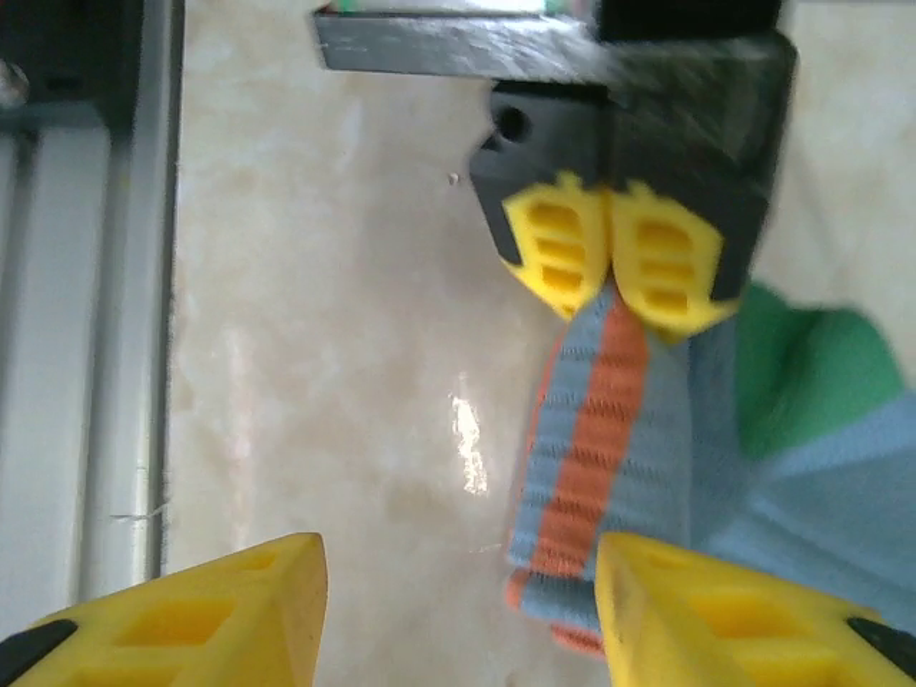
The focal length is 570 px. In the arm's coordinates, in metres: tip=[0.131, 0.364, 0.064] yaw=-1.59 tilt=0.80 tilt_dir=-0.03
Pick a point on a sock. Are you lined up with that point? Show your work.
Sock: pixel (616, 458)
Going straight down, the gripper lands at: (458, 560)
Gap right in the image ≈ 0.033 m
Gap up in the image ≈ 0.021 m
Image right, in the arm's axes = (cos(yaw), sin(yaw)) = (cos(-1.59), sin(-1.59)) = (-0.019, -1.000)
Image up, in the arm's axes = (-sin(yaw), cos(yaw)) = (1.000, -0.019)
Move = gap right × image right + gap up × image up = 0.033 × (-0.019, -1.000) + 0.021 × (1.000, -0.019) = (0.020, -0.033) m
Target = tip + move = (0.131, 0.364) + (0.020, -0.033) = (0.151, 0.331) m
Length of the move = √(0.020² + (-0.033)²) = 0.039 m
Lined up (within 0.02 m)? 0.039 ≥ 0.02, so no
